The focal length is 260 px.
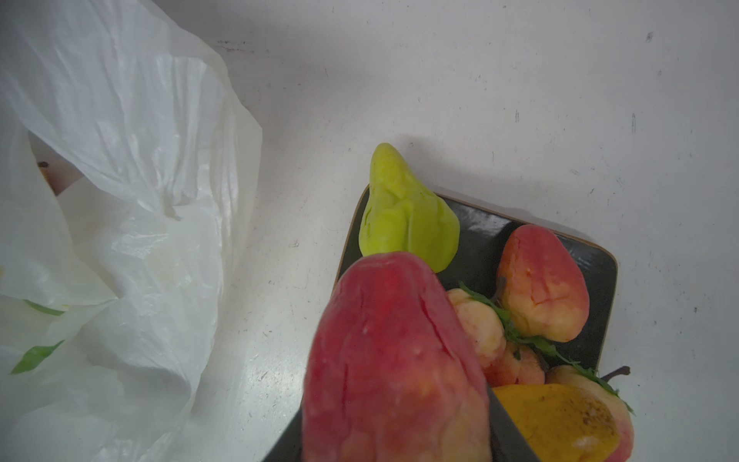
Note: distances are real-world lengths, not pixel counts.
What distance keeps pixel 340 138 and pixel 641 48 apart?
0.278 meters

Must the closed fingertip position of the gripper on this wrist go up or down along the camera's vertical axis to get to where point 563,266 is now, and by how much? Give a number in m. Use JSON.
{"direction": "up", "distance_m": 0.032}

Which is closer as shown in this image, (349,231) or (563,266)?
(563,266)

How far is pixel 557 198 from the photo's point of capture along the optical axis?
0.217m

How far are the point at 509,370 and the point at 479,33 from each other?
264 millimetres

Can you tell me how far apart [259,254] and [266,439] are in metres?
0.139

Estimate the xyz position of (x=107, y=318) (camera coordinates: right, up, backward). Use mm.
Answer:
(-220, -64, -211)

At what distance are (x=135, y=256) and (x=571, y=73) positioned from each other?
0.398m

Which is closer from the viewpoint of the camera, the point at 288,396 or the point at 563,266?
the point at 563,266

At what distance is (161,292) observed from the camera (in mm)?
211

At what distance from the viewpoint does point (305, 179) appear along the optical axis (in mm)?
231

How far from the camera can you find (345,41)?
0.804 ft

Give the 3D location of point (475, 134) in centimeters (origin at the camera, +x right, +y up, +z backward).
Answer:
(8.8, 8.2, -22.7)

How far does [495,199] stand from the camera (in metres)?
0.219

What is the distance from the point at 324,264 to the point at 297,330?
0.055m

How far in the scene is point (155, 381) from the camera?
212mm

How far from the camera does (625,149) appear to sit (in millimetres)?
219

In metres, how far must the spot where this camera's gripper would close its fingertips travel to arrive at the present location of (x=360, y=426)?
0.037

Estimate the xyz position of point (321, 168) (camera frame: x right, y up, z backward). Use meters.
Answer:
(-0.048, 0.055, -0.231)

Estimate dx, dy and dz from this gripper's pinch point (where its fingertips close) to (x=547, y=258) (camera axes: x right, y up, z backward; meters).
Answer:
(0.107, 0.036, -0.075)

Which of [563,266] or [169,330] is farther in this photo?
[169,330]

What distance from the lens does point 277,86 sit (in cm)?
24.3

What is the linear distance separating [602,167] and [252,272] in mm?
309

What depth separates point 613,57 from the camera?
0.755 ft

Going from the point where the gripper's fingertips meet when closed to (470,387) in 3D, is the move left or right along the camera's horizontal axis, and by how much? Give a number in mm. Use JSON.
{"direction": "right", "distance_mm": 20}
